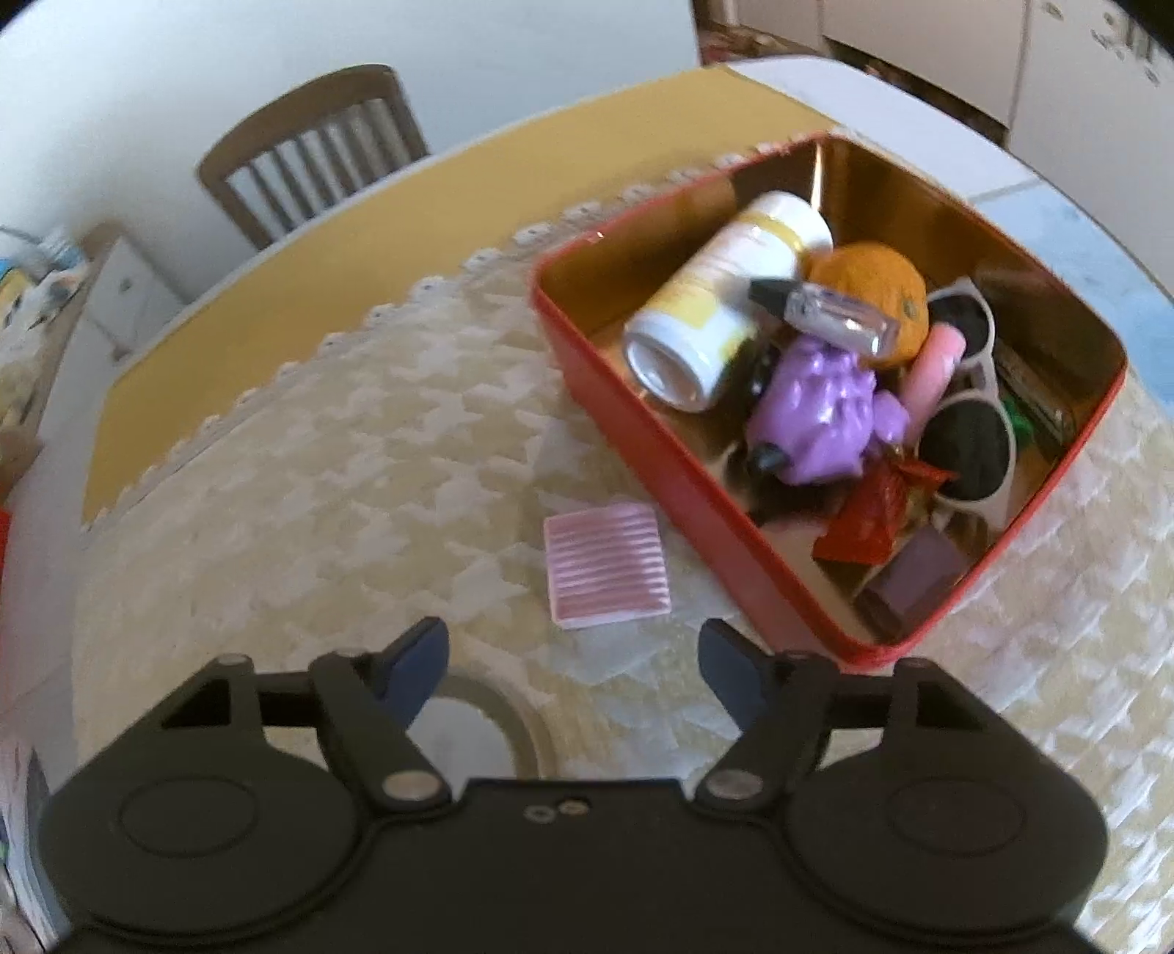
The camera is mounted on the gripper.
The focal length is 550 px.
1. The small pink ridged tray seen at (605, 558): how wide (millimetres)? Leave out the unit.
43
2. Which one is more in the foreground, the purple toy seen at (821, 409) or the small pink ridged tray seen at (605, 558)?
purple toy
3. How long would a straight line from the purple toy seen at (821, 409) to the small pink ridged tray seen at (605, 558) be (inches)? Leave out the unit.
3.7
